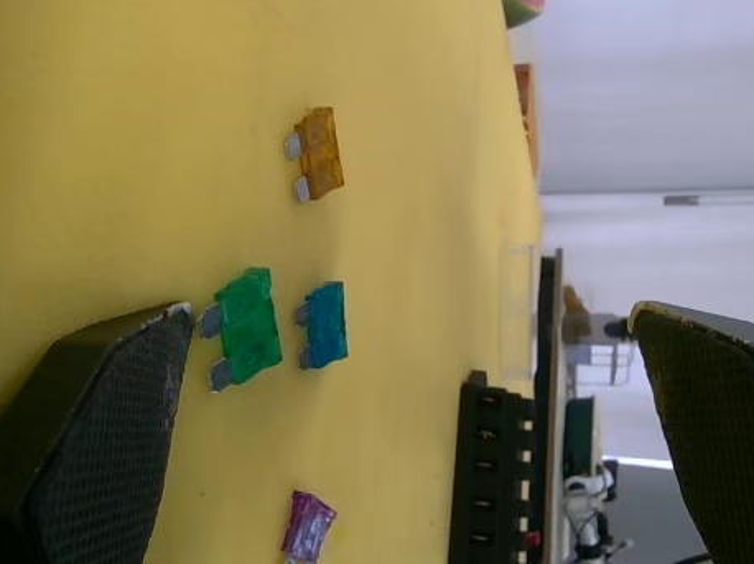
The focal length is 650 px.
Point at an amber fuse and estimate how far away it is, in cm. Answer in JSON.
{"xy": [318, 153], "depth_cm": 15.1}
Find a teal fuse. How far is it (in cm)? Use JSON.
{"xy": [321, 324], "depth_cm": 15.3}
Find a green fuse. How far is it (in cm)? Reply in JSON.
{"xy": [249, 324], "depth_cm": 12.0}
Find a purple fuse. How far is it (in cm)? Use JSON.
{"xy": [308, 531], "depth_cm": 14.4}
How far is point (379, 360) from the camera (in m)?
0.201
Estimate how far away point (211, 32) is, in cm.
11.6
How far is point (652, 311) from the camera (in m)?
0.096
